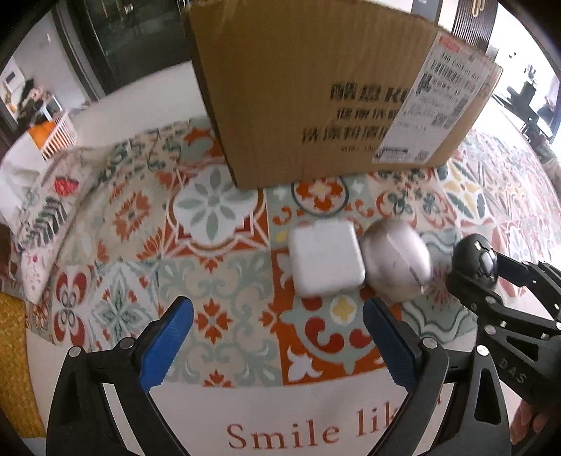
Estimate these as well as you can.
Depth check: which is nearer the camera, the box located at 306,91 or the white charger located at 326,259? box
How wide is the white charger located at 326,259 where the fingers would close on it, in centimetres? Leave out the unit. 4.4
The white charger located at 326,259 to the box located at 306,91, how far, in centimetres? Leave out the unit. 9.8
